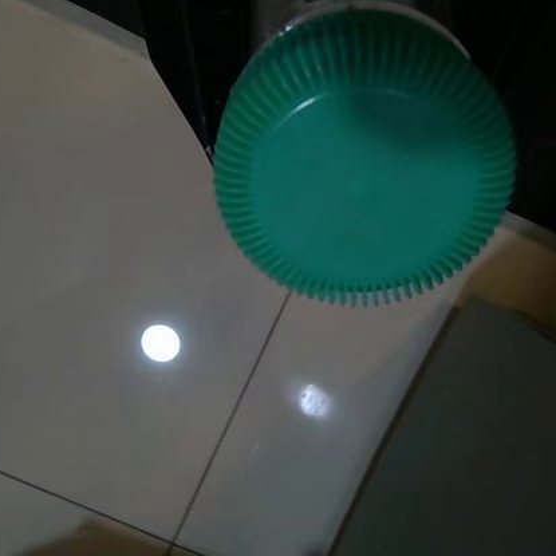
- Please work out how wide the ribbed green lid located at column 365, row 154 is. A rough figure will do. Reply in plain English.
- The ribbed green lid located at column 365, row 154 is approximately 4 centimeters in width.
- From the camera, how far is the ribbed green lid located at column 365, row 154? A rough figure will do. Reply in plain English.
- Relative to the camera, the ribbed green lid located at column 365, row 154 sits at a depth of 6 centimeters.
